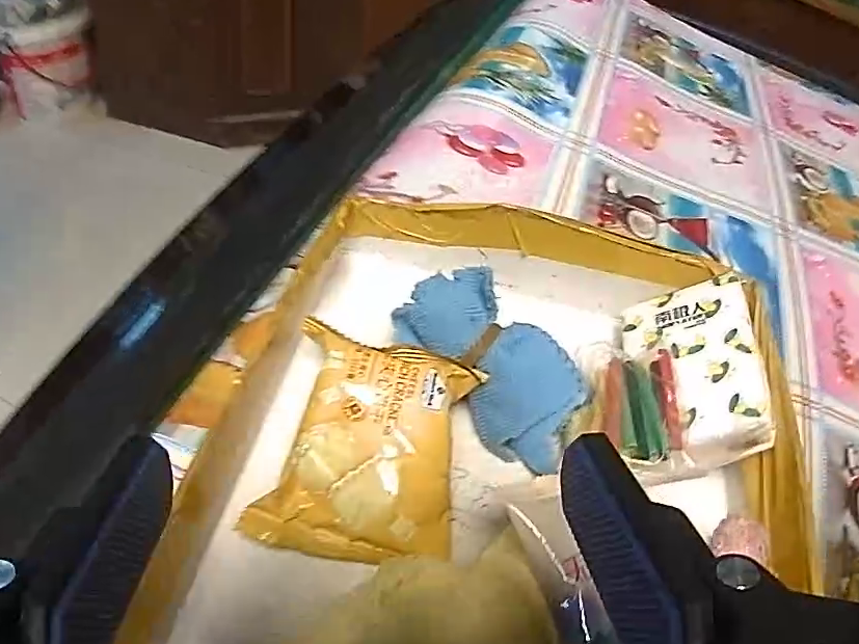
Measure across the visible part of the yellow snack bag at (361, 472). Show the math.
Physical span: about 7.1 cm
Edge pixels: (338, 558), (396, 347)
Span in pixels = sqrt((396 - 338)^2 + (558 - 347)^2) = 219 px
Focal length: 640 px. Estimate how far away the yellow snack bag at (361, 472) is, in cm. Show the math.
Distance from the camera = focal length * physical span / span in pixels = 640 * 7.1 / 219 = 20.7 cm
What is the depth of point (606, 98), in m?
0.433
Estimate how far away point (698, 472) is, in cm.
20.3
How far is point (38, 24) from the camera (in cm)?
152.1
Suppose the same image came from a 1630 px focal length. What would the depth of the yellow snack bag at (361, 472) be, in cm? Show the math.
Distance from the camera = focal length * physical span / span in pixels = 1630 * 7.1 / 219 = 52.8 cm
